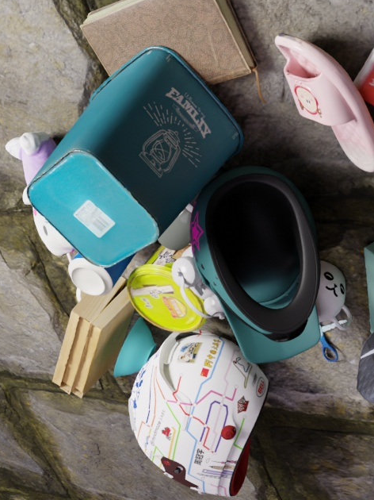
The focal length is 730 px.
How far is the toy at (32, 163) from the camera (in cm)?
118.4
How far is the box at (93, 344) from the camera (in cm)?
138.3
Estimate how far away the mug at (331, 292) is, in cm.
112.7
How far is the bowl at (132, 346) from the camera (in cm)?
136.2
